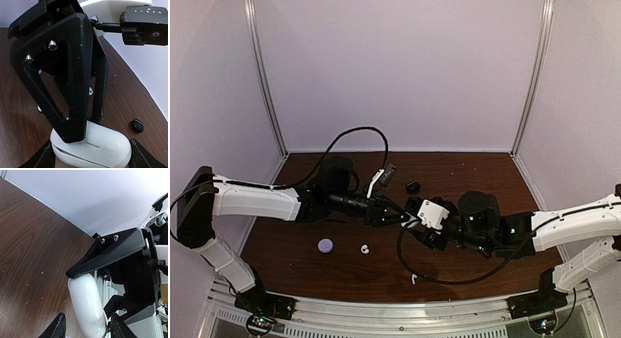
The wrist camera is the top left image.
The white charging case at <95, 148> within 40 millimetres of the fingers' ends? Yes.
